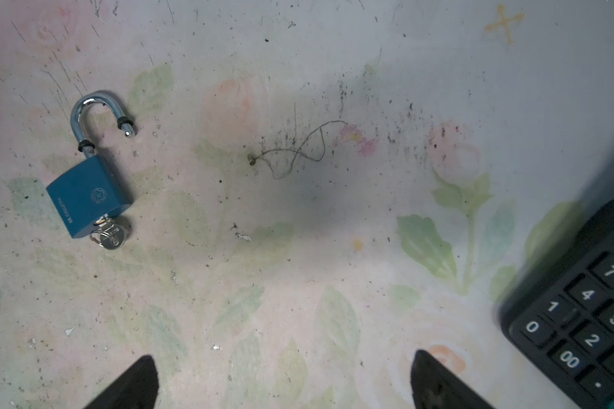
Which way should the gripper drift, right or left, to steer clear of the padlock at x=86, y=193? Right.
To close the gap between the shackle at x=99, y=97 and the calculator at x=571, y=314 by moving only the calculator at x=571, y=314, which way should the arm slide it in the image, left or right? Left.
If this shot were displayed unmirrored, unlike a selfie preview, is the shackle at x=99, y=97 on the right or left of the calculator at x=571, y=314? Left.
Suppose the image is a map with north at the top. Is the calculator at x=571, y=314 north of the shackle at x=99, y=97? No.
